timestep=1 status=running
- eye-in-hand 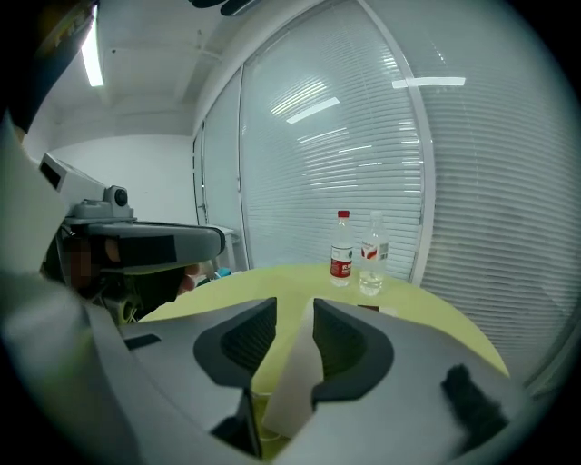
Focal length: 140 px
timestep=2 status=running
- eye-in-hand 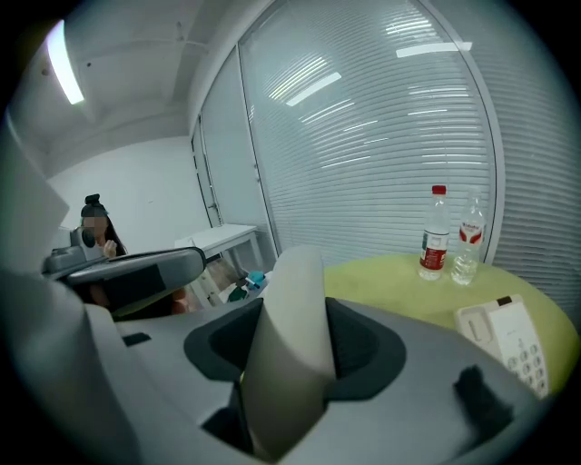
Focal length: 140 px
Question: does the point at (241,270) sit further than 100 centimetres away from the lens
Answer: Yes

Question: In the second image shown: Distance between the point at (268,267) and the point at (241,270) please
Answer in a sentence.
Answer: The distance is about 89.9 centimetres.

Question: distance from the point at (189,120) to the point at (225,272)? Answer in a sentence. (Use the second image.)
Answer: It comes to 289.4 centimetres.

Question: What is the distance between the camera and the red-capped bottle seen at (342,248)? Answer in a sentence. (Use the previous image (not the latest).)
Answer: That's 36.6 centimetres.

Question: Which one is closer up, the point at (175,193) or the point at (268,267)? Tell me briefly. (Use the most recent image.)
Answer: Closer: the point at (268,267)

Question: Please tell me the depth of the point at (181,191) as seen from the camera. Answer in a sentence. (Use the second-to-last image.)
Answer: I'd say 224.4 centimetres.

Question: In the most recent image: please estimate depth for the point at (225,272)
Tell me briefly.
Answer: Approximately 213.1 centimetres.

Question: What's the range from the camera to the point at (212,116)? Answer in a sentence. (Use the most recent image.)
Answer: The depth is 110.6 centimetres.

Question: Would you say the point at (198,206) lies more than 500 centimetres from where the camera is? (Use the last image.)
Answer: No

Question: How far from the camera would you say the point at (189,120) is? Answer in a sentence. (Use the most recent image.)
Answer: It's about 176.3 centimetres away.

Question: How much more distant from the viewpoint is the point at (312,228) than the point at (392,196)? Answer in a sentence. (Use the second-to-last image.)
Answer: My estimate is 25.8 centimetres.

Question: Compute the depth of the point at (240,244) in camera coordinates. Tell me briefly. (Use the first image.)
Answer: Somewhere near 119.0 centimetres.

